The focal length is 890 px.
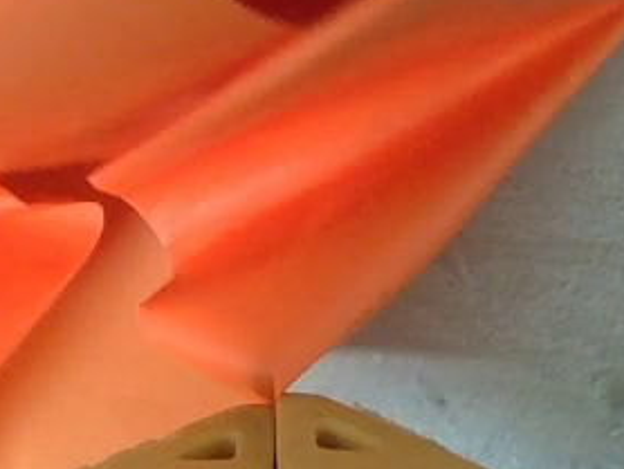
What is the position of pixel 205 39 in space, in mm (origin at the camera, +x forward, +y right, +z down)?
(79, -10, -18)

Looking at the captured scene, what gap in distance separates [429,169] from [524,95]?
13 mm

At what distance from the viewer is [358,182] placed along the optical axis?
9.5 cm

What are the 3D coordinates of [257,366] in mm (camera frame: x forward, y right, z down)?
(97, -6, 14)

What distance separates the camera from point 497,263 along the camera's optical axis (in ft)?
0.379

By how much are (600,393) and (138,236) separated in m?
0.060

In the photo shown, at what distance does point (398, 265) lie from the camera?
9.6 centimetres

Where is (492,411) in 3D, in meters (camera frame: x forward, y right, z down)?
(0.118, 0.023, 0.022)

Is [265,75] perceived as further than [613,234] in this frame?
No

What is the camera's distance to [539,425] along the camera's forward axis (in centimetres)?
11.5

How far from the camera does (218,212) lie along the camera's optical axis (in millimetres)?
98

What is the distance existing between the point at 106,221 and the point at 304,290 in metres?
0.033

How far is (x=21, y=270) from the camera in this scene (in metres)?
0.123

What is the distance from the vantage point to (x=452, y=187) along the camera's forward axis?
9.4 cm

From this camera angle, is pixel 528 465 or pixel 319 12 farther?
pixel 528 465

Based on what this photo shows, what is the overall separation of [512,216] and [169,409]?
0.163ft

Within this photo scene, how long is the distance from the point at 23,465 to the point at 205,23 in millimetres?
78

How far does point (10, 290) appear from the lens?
126 mm

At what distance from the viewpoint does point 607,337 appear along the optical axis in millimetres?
110

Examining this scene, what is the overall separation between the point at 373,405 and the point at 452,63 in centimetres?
5.6
